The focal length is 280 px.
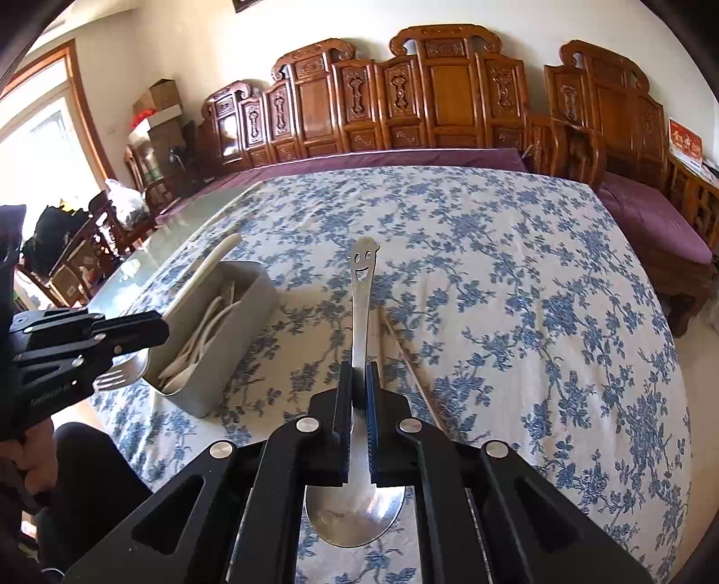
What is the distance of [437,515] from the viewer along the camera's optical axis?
4.5 centimetres

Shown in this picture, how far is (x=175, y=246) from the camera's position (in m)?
0.639

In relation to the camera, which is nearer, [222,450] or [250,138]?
[222,450]

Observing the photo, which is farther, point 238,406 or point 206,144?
point 206,144

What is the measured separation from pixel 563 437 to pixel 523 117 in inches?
50.15

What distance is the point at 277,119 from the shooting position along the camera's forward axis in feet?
4.344

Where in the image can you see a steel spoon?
(362, 287)

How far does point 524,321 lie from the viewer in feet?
0.869

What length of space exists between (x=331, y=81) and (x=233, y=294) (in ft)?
4.388

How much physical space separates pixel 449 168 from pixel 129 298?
2.797ft

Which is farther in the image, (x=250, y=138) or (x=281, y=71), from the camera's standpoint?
(x=250, y=138)

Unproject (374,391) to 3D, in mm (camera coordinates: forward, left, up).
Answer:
(99, -6, -33)

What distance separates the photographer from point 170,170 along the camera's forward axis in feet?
4.935

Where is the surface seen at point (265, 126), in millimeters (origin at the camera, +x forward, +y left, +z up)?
(1372, 562, 1082)

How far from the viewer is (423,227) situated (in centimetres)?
42.7

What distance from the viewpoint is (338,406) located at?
0.302ft

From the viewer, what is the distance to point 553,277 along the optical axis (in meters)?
0.298

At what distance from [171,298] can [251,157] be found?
147.3 centimetres
